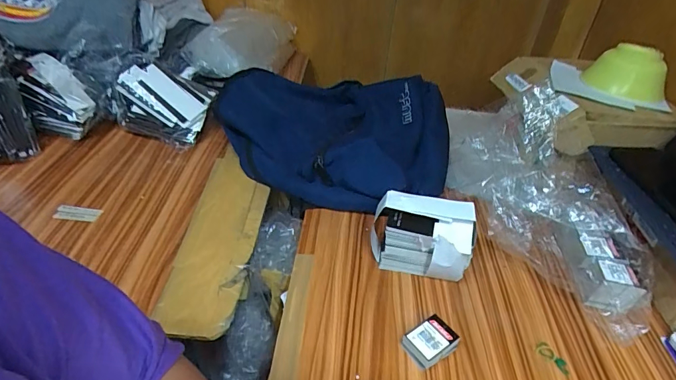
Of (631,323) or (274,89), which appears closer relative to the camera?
(631,323)

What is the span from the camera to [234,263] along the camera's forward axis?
53.4 centimetres

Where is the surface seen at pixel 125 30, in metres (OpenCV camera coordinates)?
(-0.394, -0.296, 0.756)

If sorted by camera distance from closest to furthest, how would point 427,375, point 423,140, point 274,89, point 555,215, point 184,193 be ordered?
point 427,375 < point 555,215 < point 184,193 < point 423,140 < point 274,89

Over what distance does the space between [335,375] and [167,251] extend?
284mm

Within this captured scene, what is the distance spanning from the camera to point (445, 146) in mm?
737

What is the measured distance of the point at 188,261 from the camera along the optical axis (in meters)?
0.54

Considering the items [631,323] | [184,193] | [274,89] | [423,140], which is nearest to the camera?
[631,323]

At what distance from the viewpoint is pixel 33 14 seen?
30.57 inches

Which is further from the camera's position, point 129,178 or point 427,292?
point 129,178

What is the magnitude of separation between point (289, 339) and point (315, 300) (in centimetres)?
6.4

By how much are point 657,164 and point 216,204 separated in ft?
2.23

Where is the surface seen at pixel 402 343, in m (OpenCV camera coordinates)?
(0.073, 0.173, 0.450)

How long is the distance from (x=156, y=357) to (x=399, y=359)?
0.26 m

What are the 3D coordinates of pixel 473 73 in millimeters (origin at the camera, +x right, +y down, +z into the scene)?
(440, -378, 1308)

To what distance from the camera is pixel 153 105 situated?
0.73m

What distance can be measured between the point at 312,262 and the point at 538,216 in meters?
0.33

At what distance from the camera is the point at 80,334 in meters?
0.25

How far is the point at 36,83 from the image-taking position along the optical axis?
0.70 meters

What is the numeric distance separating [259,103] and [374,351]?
19.99 inches

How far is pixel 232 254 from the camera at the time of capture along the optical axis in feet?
1.79

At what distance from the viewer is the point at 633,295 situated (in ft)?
1.60

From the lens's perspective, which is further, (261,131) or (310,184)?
(261,131)
